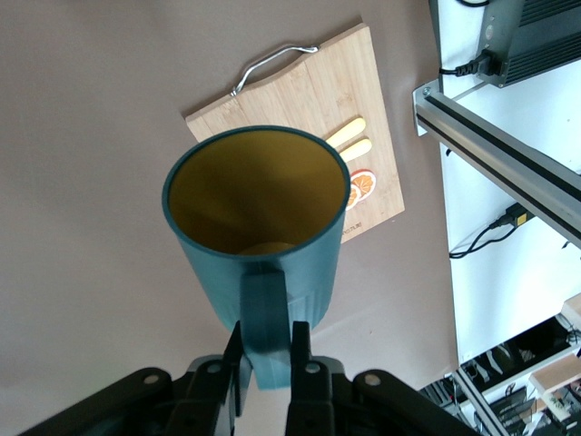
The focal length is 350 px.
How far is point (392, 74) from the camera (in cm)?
47.2
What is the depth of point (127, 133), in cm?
40.9
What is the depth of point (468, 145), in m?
0.42
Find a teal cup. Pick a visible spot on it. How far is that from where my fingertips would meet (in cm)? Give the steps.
Where the fingertips would meet: pixel (271, 355), depth ≈ 16.4 cm
Teal cup: pixel (255, 199), depth ≈ 20.4 cm
Ahead = object depth - fingertip depth = 20.4 - 16.4 = 4.0 cm
Right of the fingertips ≈ -1.2 cm
Down from the fingertips ≈ -7.5 cm
Total distance = √(ahead² + right² + down²) = √(4.0² + (-1.2)² + (-7.5)²) = 8.6 cm
